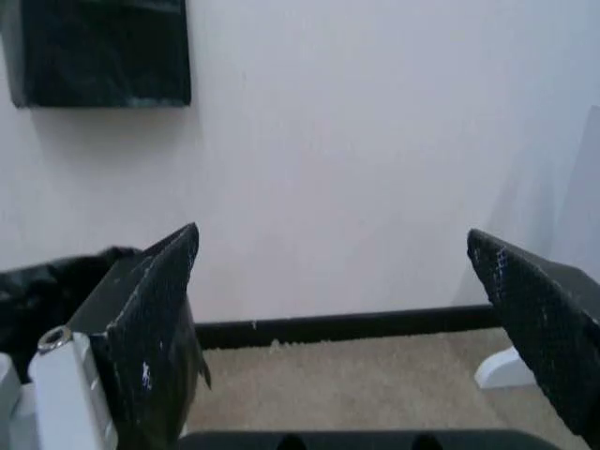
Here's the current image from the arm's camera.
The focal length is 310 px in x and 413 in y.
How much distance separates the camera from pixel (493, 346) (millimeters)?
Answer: About 717 mm
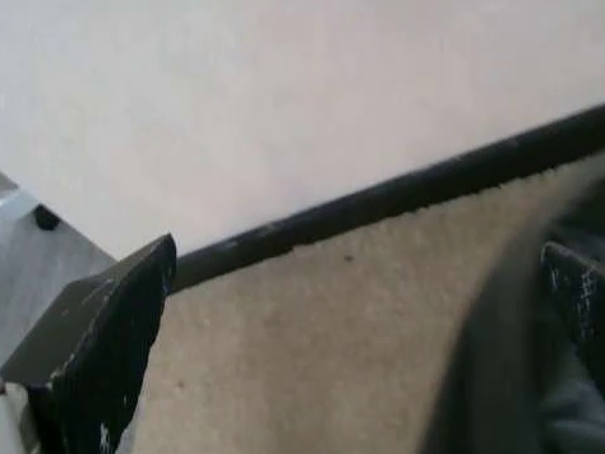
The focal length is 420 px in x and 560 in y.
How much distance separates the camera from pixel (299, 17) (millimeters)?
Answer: About 348 mm
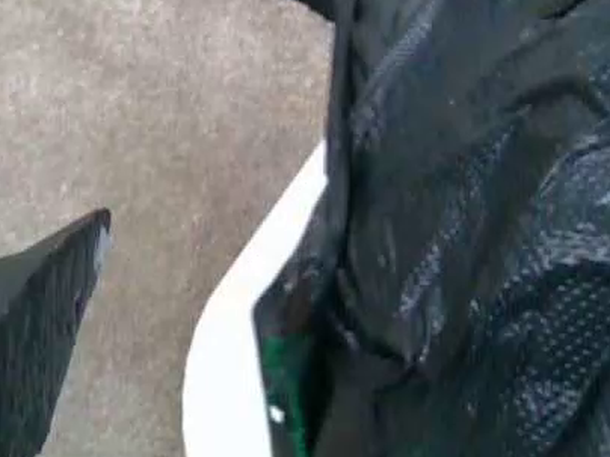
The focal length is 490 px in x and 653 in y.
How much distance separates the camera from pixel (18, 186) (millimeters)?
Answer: About 345 mm
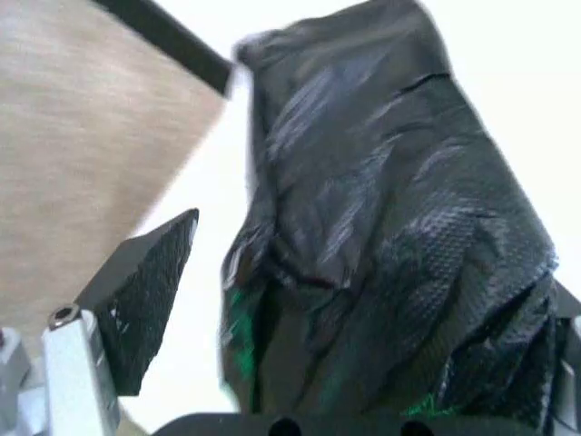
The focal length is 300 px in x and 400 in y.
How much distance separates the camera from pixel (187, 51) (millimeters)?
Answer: About 456 mm
